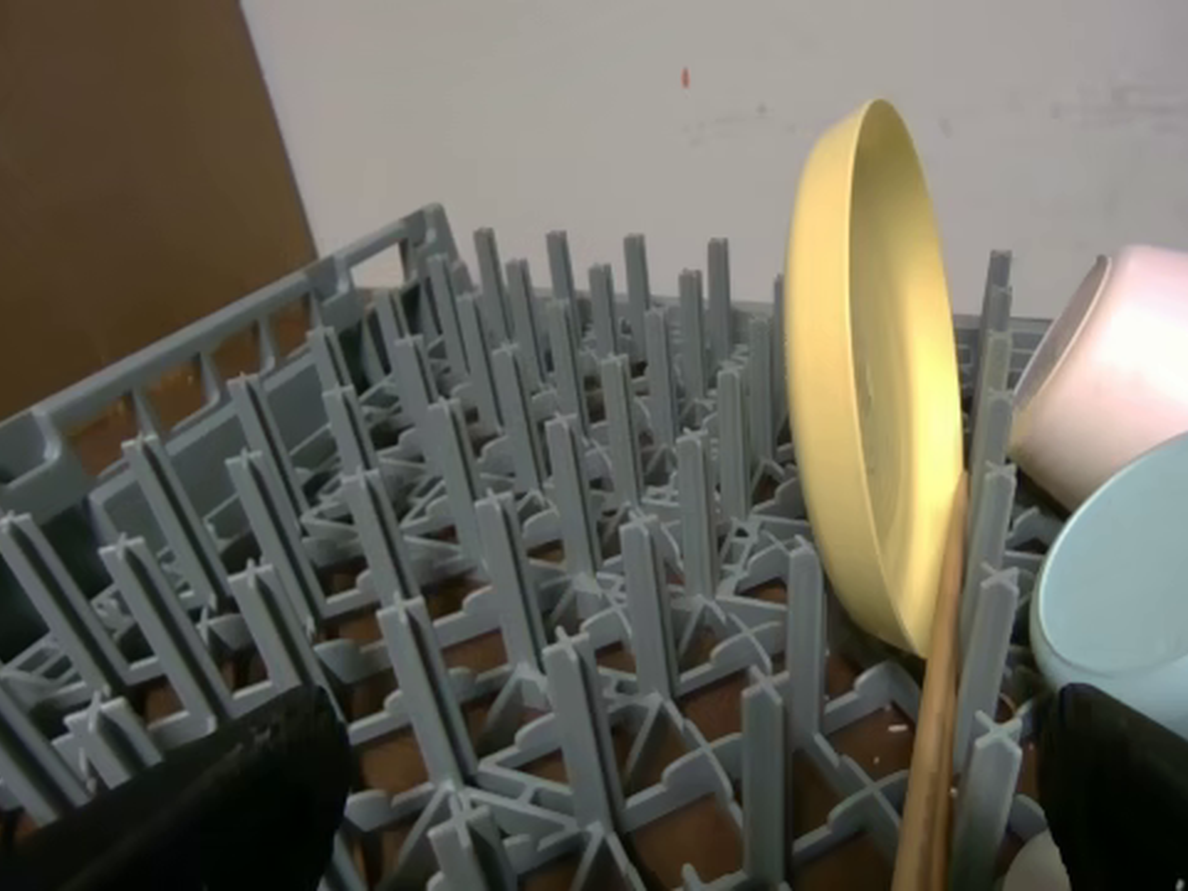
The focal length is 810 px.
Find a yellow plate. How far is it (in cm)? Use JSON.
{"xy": [877, 310], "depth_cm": 32.5}
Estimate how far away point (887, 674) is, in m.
0.295
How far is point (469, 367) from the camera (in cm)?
52.6
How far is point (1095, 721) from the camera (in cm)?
8.4
